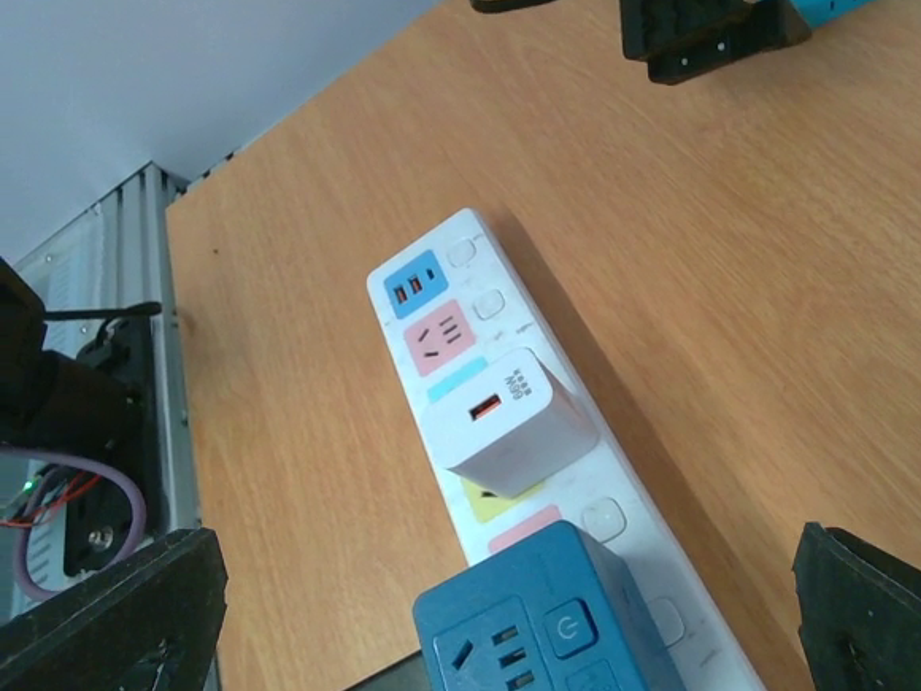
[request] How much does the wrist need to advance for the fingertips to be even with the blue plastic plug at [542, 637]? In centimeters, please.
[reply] 4.9 cm
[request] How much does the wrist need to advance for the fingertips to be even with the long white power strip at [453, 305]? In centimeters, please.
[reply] 23.1 cm
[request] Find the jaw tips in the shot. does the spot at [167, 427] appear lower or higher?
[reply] Higher
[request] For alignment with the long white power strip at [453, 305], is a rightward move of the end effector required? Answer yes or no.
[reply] No
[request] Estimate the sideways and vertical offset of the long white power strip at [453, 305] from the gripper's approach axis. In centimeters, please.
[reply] Left 2.9 cm and down 5.4 cm
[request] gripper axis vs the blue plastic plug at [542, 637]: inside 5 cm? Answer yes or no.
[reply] No
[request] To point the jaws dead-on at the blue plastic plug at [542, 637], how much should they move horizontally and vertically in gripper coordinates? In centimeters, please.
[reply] Right 1.0 cm and down 7.9 cm
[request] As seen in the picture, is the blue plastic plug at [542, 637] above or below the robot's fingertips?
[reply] Below
